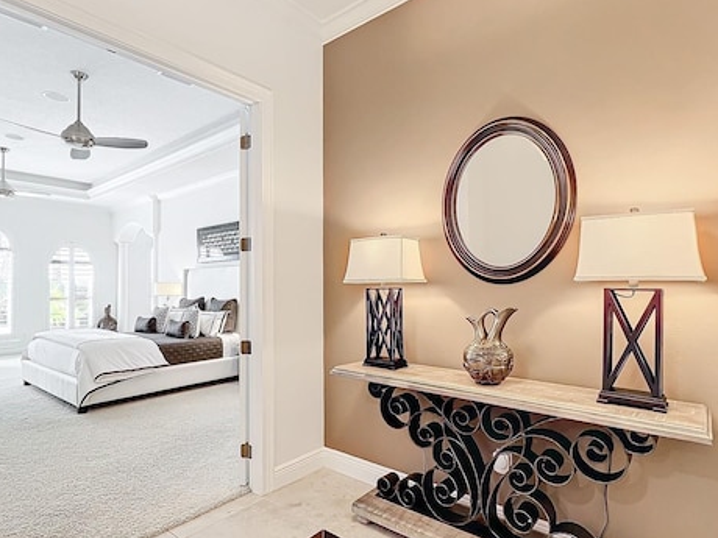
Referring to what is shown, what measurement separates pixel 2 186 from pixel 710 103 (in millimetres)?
7838

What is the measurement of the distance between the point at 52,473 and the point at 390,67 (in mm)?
3433

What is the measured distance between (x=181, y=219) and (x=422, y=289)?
6259 millimetres

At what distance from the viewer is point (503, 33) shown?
2142 millimetres

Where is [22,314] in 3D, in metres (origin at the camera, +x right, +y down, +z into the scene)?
(-6.30, 0.89, 8.34)

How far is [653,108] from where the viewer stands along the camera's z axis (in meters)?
1.69

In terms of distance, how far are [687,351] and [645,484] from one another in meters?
0.58

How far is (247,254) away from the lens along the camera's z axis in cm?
259

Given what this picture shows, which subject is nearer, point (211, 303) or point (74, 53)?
point (74, 53)

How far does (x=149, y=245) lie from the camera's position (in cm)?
883

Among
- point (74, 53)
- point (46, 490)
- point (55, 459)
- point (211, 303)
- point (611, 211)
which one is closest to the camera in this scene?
point (611, 211)

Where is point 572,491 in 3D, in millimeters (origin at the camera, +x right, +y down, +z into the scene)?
(968, 1012, 1813)

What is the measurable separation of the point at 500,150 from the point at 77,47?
3.49 meters

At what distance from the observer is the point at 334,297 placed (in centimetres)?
284

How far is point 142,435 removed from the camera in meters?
3.61

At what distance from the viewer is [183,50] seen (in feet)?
7.40

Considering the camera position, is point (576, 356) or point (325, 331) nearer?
point (576, 356)

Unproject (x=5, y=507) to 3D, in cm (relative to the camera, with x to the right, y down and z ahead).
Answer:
(-199, 136, 245)

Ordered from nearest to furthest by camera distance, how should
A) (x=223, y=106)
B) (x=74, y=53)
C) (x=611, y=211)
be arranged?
(x=611, y=211), (x=74, y=53), (x=223, y=106)

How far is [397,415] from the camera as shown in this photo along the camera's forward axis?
2.35 metres

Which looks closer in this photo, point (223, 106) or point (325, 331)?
point (325, 331)

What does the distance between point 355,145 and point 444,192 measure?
0.76 meters

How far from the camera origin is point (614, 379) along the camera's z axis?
1540 mm
